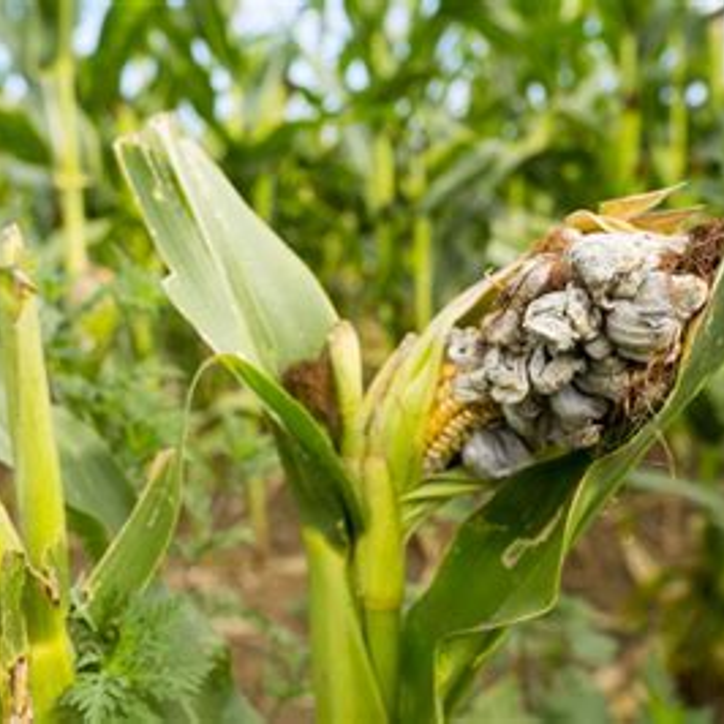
What's the distance between the surface at (330, 390) and the corn leaf seen at (243, 303)?
Answer:
5.1 cm.
For this image, determine the depth of the corn leaf seen at (243, 303).
Answer:
62.5 cm.
Can you tell how far the surface at (504, 327) is from the camera?
Answer:
55.1 cm.
